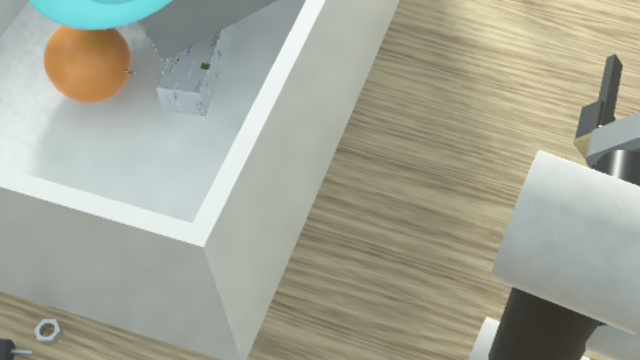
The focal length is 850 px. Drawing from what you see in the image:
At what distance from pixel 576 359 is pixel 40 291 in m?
0.468

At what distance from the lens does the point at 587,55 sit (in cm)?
91.9

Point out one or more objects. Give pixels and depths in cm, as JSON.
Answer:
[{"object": "nut", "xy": [44, 327], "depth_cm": 77.0}]

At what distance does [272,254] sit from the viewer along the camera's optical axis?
0.734 metres

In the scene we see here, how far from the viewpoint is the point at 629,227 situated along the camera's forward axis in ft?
1.294

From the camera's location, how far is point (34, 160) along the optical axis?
867 millimetres

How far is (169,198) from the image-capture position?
0.837 meters

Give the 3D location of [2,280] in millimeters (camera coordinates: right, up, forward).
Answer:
(-271, -86, 767)

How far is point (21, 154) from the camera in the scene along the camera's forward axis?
0.871 meters

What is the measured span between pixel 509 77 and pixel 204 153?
0.333m

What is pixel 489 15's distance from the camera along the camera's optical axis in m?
0.955

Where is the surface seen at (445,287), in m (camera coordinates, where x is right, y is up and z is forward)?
(0.116, -0.099, 0.776)

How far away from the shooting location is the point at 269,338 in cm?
75.8
